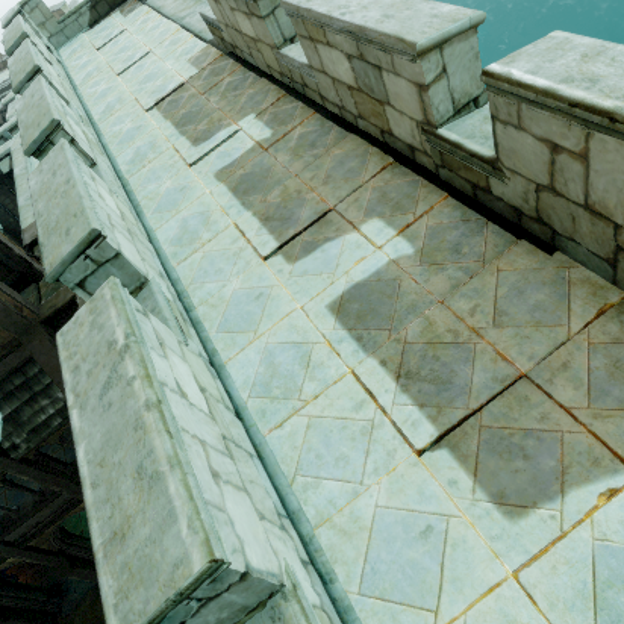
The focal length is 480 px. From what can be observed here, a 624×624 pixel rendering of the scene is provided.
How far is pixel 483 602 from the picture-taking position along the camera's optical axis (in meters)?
2.78

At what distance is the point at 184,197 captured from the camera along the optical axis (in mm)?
6348

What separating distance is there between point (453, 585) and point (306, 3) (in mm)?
5172

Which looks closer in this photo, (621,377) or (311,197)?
(621,377)

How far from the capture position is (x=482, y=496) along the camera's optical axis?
3104 mm

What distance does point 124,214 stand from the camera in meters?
5.64

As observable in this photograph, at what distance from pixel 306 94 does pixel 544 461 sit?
5330 millimetres

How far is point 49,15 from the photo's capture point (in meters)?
12.9

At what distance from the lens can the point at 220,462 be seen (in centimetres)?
289

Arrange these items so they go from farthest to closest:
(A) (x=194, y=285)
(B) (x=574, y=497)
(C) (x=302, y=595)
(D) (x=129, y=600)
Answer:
(A) (x=194, y=285)
(B) (x=574, y=497)
(C) (x=302, y=595)
(D) (x=129, y=600)

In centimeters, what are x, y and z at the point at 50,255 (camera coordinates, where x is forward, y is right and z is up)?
(422, -234, 51)

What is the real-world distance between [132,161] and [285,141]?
113 inches

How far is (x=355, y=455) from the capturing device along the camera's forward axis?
3541mm

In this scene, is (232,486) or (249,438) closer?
(232,486)

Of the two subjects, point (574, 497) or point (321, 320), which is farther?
point (321, 320)

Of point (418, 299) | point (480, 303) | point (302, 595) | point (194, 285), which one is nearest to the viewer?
point (302, 595)

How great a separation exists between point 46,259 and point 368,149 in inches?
138

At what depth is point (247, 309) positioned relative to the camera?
4.74 metres

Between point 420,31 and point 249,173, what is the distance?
9.52 ft

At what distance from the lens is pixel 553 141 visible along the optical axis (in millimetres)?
3023

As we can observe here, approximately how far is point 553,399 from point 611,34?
179 feet

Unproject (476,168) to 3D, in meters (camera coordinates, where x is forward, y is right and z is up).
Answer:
(3.99, 1.34, 1.18)

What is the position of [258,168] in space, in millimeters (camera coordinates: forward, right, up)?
(6071, -692, 1822)
